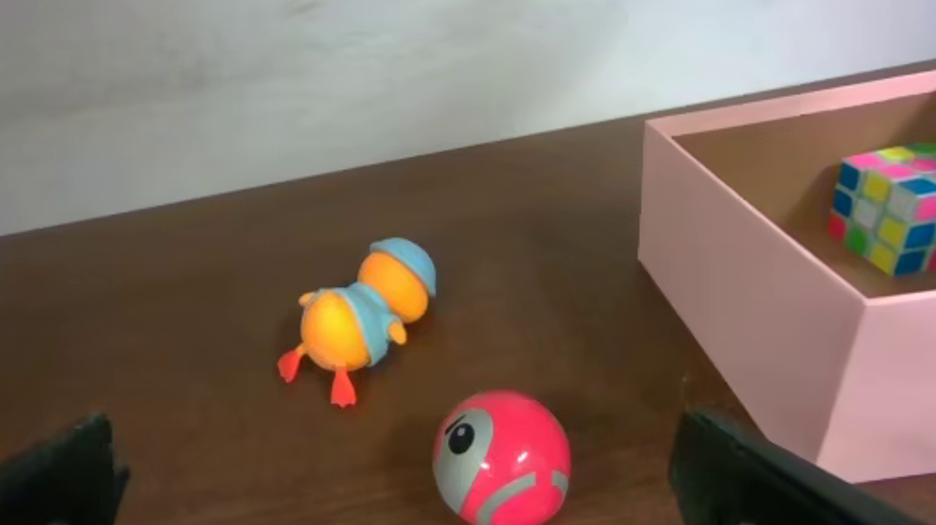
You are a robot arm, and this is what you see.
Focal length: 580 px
Input: Trimming one side off the image so that the multicoloured cube at pixel column 902, row 197 is cut out, which side goes, the left or right?
Output: right
Input: Facing the same way as the lens, would the multicoloured cube at pixel column 902, row 197 be off to your left or right?
Output: right
